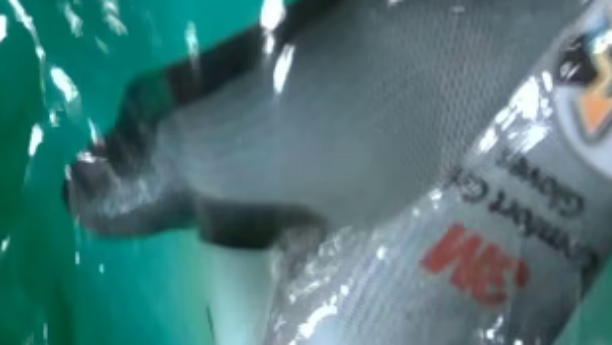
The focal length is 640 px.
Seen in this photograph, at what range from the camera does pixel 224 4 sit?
8.1cm

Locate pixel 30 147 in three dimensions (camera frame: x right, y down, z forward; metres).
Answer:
(-0.037, -0.003, 0.082)

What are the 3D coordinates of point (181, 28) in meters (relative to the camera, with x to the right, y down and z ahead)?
(-0.016, -0.018, 0.081)

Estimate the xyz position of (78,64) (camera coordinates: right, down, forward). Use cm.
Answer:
(-2.9, -1.4, 8.0)

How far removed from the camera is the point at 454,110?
9.0 centimetres

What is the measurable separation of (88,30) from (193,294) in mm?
38

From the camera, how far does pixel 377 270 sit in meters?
0.093

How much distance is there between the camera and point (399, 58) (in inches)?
3.42

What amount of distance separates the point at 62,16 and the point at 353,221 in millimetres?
47

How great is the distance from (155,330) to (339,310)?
1.04 inches

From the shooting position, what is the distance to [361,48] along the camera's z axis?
86 mm

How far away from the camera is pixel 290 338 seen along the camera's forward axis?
0.094 meters

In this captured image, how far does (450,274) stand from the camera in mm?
95

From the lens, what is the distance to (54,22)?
7.8 cm

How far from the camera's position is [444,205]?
9.3 cm

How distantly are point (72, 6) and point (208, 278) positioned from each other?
40 millimetres

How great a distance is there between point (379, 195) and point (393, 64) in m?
0.018
